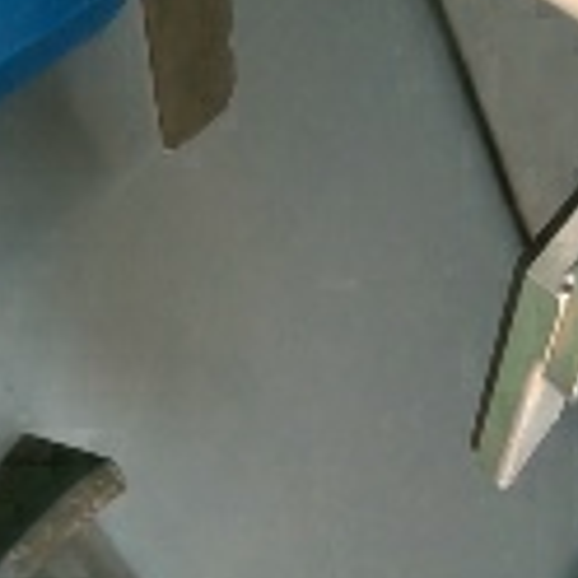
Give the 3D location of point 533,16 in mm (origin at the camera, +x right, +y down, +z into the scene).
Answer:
(101, -83, 306)

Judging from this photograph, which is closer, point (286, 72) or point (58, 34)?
point (58, 34)

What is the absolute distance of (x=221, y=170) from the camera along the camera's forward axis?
0.258 metres

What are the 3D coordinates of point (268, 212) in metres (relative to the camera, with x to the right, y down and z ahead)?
(-0.007, -0.020, 0.267)

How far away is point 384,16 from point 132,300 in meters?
0.139

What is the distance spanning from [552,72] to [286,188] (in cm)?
12.5

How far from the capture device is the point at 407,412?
29.8cm

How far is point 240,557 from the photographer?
25.3cm

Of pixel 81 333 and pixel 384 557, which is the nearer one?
pixel 81 333

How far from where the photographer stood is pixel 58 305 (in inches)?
8.84

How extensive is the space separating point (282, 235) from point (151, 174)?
0.052 m

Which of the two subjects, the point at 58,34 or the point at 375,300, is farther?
the point at 375,300

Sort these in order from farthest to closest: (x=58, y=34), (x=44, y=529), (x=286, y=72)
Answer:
(x=286, y=72) → (x=58, y=34) → (x=44, y=529)

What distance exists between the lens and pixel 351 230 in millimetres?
287

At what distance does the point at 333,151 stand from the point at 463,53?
0.074 metres

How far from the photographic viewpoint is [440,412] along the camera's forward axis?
30.8 centimetres

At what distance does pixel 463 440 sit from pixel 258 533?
106mm

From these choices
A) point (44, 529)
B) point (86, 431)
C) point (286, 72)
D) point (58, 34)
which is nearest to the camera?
point (44, 529)

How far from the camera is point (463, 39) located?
1.028ft

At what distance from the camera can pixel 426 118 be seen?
1.023ft

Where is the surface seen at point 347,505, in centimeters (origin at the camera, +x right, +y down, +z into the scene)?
(2.3, 6.4, 28.0)

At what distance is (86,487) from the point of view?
0.508 ft

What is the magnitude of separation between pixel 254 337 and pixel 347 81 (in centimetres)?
8.6
